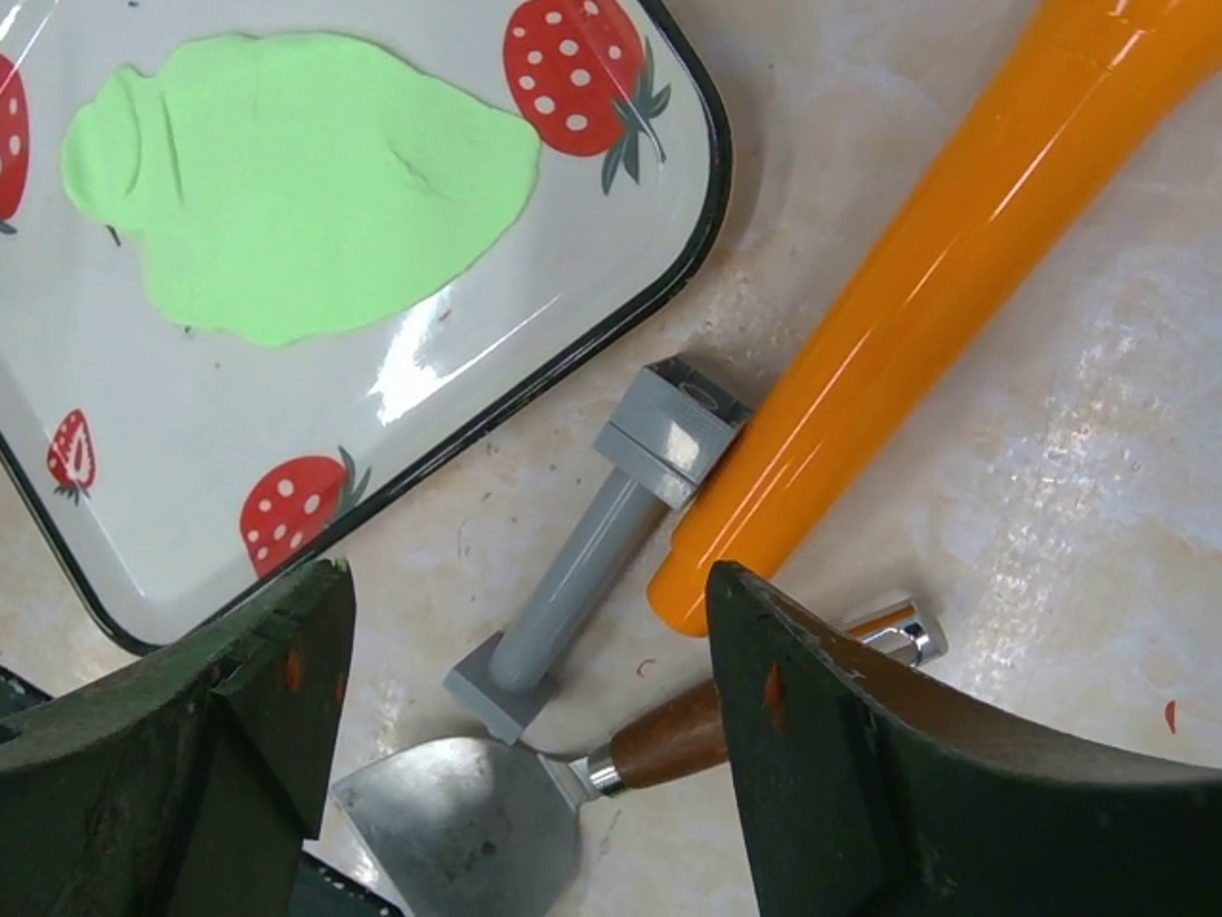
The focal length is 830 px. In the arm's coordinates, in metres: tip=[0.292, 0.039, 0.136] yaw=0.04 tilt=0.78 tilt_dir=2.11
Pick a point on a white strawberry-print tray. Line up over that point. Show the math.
White strawberry-print tray: pixel (205, 449)
Going straight down, the gripper lands at: (672, 477)
Gap right in the image ≈ -0.214 m
Gap up in the image ≈ -0.016 m (as if seen from straight overhead; perspective puts the point's pixel above the landing spot)
Image right, in the arm's axes = (cos(yaw), sin(yaw)) = (cos(0.04), sin(0.04)) = (0.999, 0.040)
Image up, in the arm's axes = (-sin(yaw), cos(yaw)) = (-0.040, 0.999)
Move = gap right × image right + gap up × image up = -0.214 × (0.999, 0.040) + (-0.016) × (-0.040, 0.999) = (-0.213, -0.025) m
Target = tip + move = (0.292, 0.039) + (-0.213, -0.025) = (0.079, 0.014) m
Length of the move = √((-0.213)² + (-0.025)²) = 0.214 m
Lined up already (within 0.02 m)? 0.214 ≥ 0.02, so no
